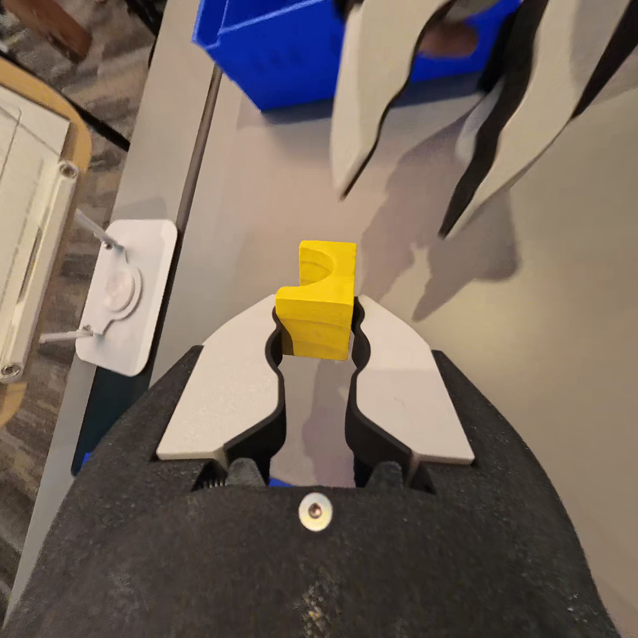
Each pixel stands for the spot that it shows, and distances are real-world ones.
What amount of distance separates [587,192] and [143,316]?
507 mm

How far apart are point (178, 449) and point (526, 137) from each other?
0.155m

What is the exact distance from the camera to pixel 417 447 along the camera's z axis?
0.065 metres

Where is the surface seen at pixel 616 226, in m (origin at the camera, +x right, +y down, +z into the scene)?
(0.230, -0.071, 0.215)

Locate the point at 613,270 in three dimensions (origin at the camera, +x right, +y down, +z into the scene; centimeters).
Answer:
(22.4, -3.7, 21.2)

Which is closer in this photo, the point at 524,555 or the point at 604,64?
the point at 524,555

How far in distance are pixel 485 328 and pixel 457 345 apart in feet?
0.089

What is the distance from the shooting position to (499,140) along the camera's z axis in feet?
0.351

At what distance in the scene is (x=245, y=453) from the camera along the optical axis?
0.221 feet

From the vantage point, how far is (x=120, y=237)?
1.448ft

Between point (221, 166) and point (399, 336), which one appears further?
point (221, 166)

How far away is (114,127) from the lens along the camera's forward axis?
1805mm

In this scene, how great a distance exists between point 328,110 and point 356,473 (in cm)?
39.9

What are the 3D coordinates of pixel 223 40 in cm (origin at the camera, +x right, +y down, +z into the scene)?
(-9.4, -27.5, 27.3)

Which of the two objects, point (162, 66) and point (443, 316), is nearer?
point (443, 316)

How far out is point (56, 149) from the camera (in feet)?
0.874

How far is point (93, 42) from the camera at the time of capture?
2.070 m

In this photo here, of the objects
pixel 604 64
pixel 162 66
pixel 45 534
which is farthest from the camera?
pixel 162 66

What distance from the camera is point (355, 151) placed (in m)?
0.108

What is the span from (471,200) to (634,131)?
0.758 feet

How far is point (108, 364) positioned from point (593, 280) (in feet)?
1.847

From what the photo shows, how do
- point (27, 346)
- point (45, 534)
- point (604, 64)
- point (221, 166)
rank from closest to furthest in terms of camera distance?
point (604, 64) → point (27, 346) → point (221, 166) → point (45, 534)

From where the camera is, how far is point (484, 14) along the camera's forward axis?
22.1 centimetres
